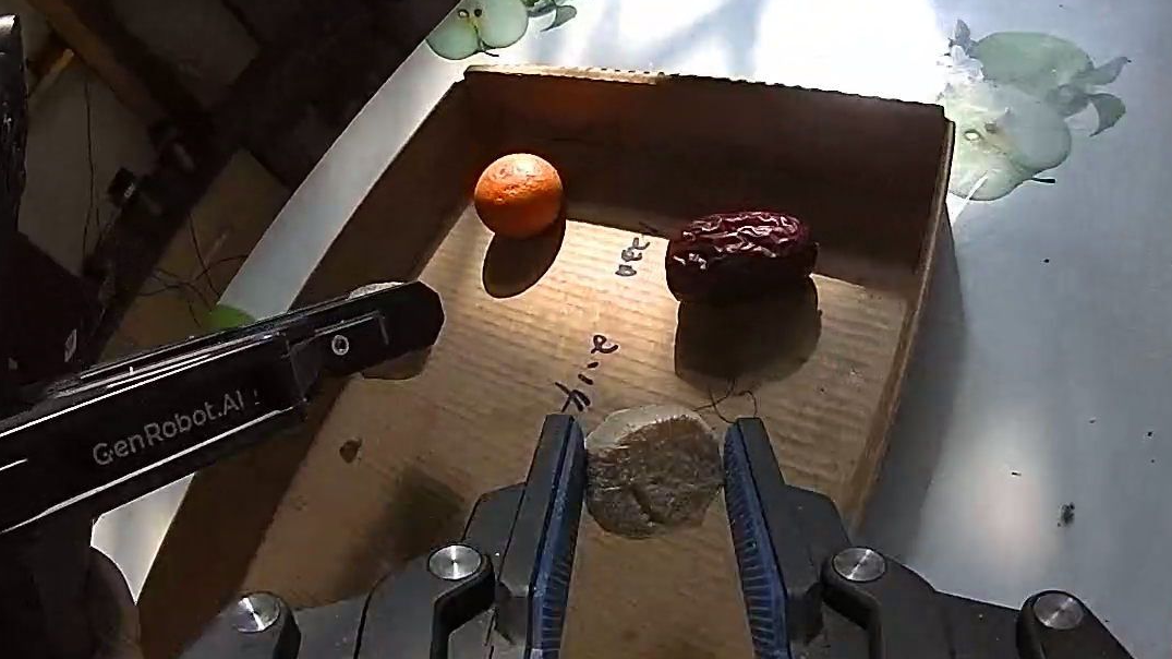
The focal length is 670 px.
To put a marker next to the orange at (520,193) on the side farthest from the wrinkled dried date, should it go on the right or left of the orange at (520,193) in the photo? -> Left
If an outpainting tool extended the scene outward past the orange at (520,193), away from the wrinkled dried date, which border would grow, left or right? -> Left
